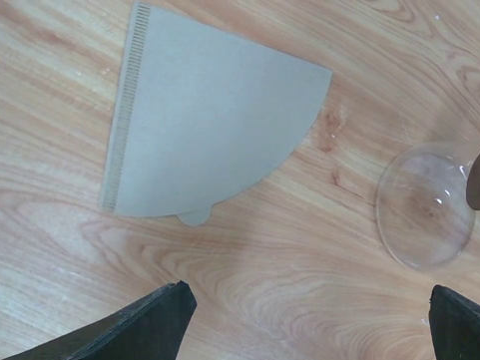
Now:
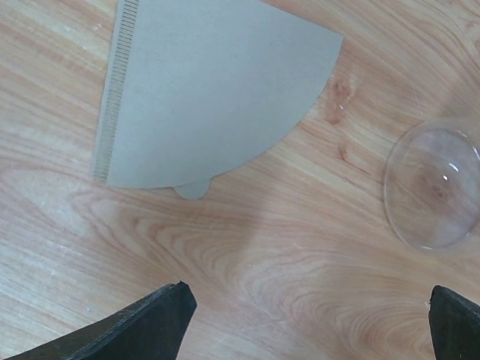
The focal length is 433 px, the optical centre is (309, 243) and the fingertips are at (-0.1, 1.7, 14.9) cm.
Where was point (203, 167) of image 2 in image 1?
[204, 195]
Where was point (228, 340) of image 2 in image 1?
out of view
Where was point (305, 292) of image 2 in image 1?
[305, 312]
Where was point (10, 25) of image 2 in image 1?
[27, 72]
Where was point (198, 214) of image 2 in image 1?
[200, 240]
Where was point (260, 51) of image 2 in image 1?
[256, 87]
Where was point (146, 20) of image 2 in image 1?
[150, 63]
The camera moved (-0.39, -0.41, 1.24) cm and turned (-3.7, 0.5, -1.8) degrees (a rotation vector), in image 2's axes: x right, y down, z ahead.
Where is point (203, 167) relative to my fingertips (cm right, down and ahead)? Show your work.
In image 1: (204, 195)
Lens distortion: small
With the camera's turn undone = (204, 195) rotated by (3.7, -0.5, 1.8) degrees = (201, 163)
Shift in y = 163 - 167 = -4 px, too small to triangulate
Depth ≈ 22.9 cm
Right of the camera = (x - centre x) * depth / focal length = (203 - 309) * 22.9 / 433 = -5.6 cm
Down from the camera = (y - centre y) * depth / focal length = (167 - 243) * 22.9 / 433 = -4.0 cm
From the fingertips = (right, down, depth) - fingertips = (-5.6, -4.0, 22.9) - (-0.1, 1.7, 14.9) = (-5.5, -5.7, 8.0) cm
Between the fingers? no
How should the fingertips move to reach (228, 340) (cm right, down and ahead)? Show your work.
In image 1: out of view, so can't triangulate
Depth ≈ 24.3 cm
Right of the camera = (x - centre x) * depth / focal length = (228 - 309) * 24.3 / 433 = -4.5 cm
Down from the camera = (y - centre y) * depth / focal length = (340 - 243) * 24.3 / 433 = 5.4 cm
From the fingertips = (right, down, depth) - fingertips = (-4.5, 5.4, 24.3) - (-0.1, 1.7, 14.9) = (-4.4, 3.7, 9.4) cm
Between the fingers? no
